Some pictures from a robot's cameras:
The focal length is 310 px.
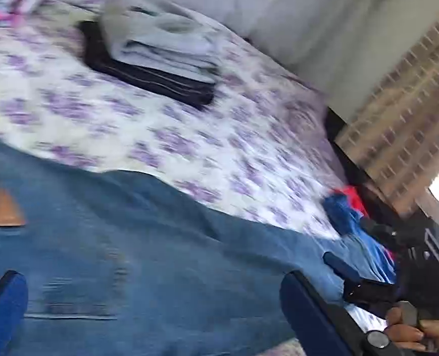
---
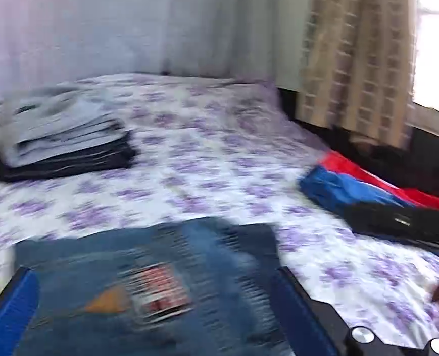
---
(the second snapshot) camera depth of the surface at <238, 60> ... 1.114m.
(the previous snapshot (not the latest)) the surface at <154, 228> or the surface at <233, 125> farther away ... The surface at <233, 125>.
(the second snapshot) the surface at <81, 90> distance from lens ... 0.539m.
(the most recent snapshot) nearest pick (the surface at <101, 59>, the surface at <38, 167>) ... The surface at <38, 167>.
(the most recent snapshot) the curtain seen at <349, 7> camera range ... 0.747m.
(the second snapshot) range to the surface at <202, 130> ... 0.866m.
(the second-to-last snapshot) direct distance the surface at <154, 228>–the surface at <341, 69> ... 1.212m.
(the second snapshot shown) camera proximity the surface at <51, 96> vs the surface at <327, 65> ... The surface at <51, 96>.
